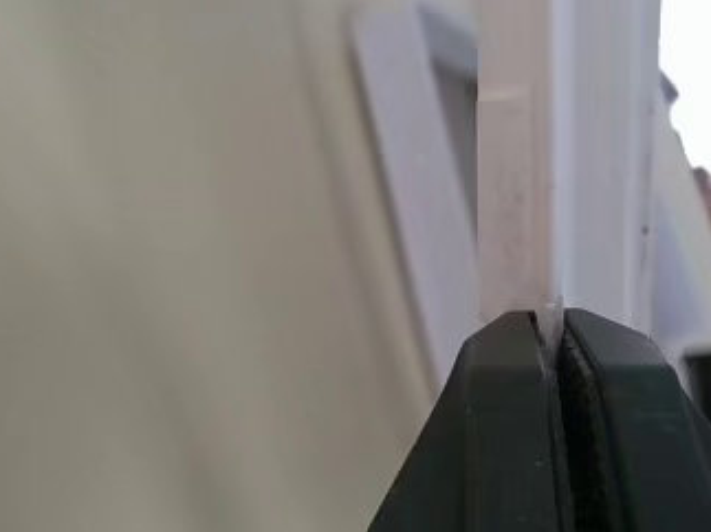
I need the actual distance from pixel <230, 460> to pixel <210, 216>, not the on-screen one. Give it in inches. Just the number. 1.9
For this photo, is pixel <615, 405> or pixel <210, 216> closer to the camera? pixel <615, 405>
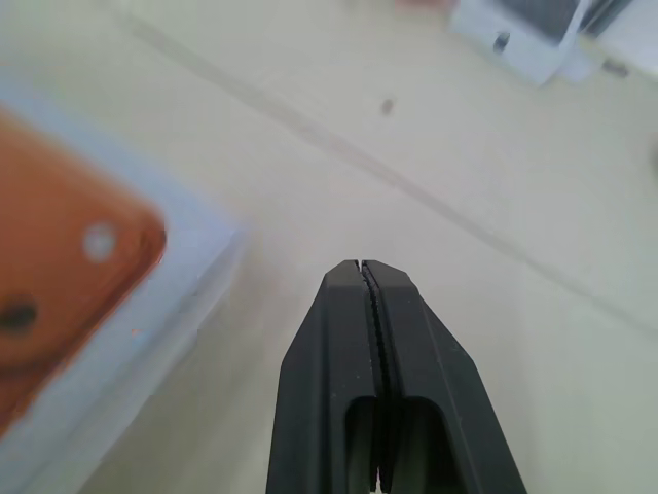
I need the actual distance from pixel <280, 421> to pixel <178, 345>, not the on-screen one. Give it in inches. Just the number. 2.9
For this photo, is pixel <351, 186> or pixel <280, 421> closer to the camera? pixel <280, 421>
